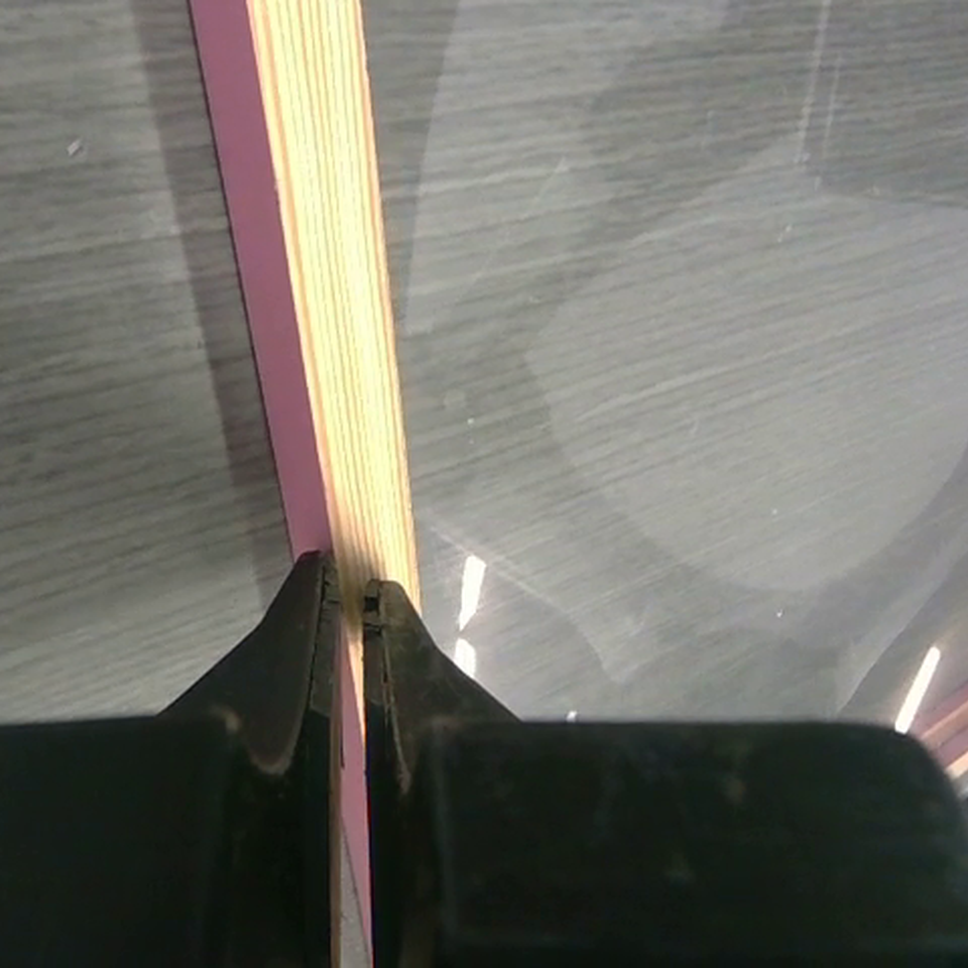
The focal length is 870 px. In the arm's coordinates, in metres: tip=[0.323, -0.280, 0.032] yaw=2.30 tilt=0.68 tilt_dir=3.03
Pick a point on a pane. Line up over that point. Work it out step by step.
Pane: at (755, 210)
Where the gripper would land: (305, 543)
Offset right in the picture ~ 0.109 m
Offset up in the picture ~ 0.054 m
Picture right, in the arm's axes = (cos(yaw), sin(yaw)) = (cos(2.30), sin(2.30)) = (-0.666, 0.746)
Picture up, in the arm's axes = (-sin(yaw), cos(yaw)) = (-0.746, -0.666)
Move = offset right * picture right + offset up * picture up = 0.109 * (-0.666, 0.746) + 0.054 * (-0.746, -0.666) = (-0.113, 0.045) m
Target = tip + move = (0.323, -0.280) + (-0.113, 0.045) = (0.210, -0.235) m
Length of the move = sqrt((-0.113)**2 + 0.045**2) = 0.122 m
Lined up before the move (within 0.02 m)? 0.122 >= 0.02, so no
